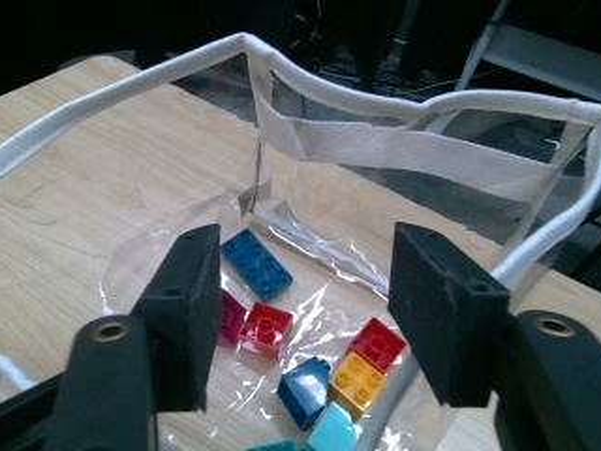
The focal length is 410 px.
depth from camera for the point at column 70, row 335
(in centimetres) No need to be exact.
approximately 29 centimetres
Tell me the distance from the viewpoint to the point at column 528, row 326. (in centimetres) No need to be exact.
approximately 7 centimetres
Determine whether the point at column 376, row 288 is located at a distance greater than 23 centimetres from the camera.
yes
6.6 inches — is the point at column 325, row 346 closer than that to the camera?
no
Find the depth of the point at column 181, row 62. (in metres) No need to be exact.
approximately 0.18 metres
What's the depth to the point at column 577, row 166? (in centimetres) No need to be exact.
approximately 20 centimetres
